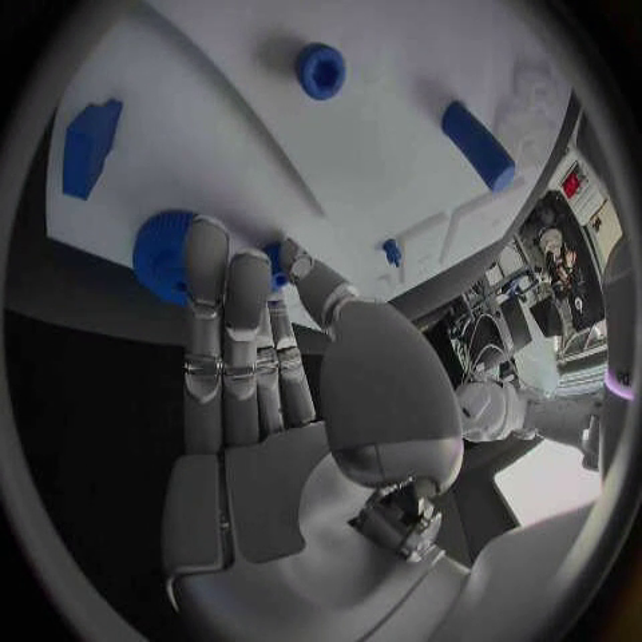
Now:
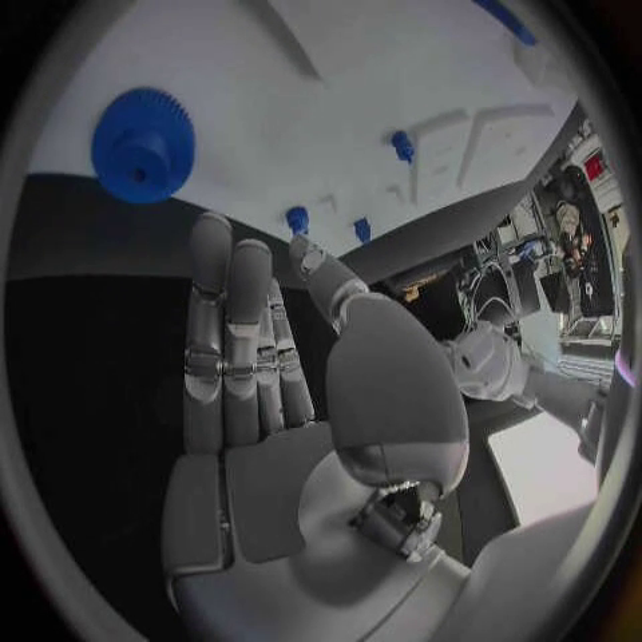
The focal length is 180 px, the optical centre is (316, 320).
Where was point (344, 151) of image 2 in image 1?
[344, 260]
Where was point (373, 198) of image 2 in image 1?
[367, 286]
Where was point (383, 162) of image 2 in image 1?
[375, 262]
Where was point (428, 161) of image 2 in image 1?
[413, 255]
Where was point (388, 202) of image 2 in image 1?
[380, 286]
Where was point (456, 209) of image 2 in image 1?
[441, 277]
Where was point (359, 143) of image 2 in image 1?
[356, 253]
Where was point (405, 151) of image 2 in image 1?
[394, 258]
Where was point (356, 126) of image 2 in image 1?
[355, 242]
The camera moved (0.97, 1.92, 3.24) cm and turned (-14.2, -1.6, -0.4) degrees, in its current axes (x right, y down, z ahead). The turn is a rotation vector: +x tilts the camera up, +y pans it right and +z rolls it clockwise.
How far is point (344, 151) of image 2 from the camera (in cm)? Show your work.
Match in image 1: (344, 260)
Lens distortion: too large to triangulate
Depth ≈ 11.2 cm
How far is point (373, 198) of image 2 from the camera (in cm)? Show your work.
Match in image 1: (367, 286)
Lens distortion: too large to triangulate
Depth ≈ 17.7 cm
